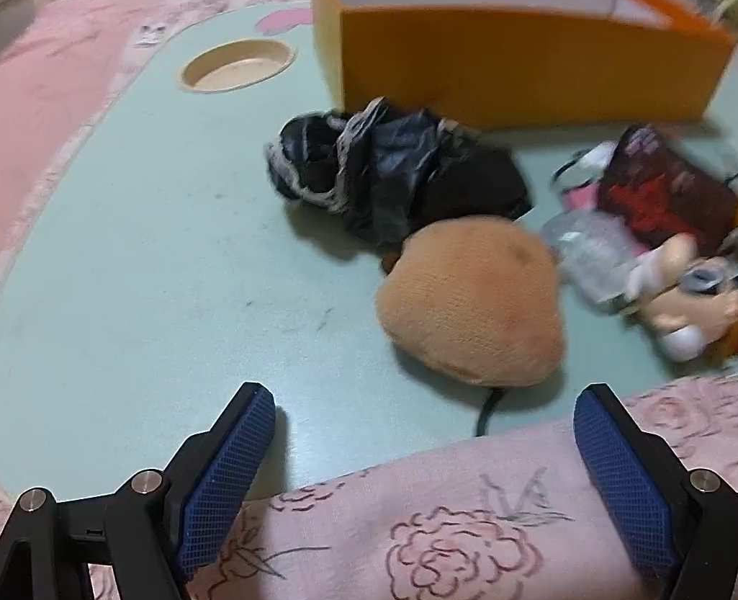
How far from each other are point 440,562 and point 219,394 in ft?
0.255

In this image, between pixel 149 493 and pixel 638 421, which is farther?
pixel 638 421

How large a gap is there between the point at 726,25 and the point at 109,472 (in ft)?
4.051

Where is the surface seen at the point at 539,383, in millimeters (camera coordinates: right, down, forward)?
(50, 26, 124)

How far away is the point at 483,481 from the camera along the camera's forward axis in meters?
0.095

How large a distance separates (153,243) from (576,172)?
18.3 cm

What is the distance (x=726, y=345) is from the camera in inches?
4.53

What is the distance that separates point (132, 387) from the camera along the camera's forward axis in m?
0.126

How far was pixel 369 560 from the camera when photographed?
8.6cm

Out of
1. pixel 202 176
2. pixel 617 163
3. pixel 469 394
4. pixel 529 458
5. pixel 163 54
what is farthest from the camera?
pixel 163 54

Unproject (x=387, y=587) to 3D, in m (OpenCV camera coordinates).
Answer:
(0.002, 0.062, 0.081)

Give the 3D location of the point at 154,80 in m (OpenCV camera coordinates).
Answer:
(-0.146, -0.140, 0.242)

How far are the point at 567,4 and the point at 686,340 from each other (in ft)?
0.880

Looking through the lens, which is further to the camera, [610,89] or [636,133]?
[610,89]

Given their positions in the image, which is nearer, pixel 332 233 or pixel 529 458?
pixel 529 458

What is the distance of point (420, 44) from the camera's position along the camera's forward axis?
0.153 metres

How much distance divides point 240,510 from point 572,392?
99 mm

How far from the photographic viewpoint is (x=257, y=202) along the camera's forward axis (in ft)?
0.560

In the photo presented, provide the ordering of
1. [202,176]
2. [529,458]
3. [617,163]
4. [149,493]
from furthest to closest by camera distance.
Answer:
1. [202,176]
2. [617,163]
3. [529,458]
4. [149,493]

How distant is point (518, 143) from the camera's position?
190 millimetres

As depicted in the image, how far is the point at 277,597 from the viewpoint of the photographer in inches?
3.17

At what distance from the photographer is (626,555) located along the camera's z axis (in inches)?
2.91

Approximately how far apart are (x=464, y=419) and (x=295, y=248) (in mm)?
83
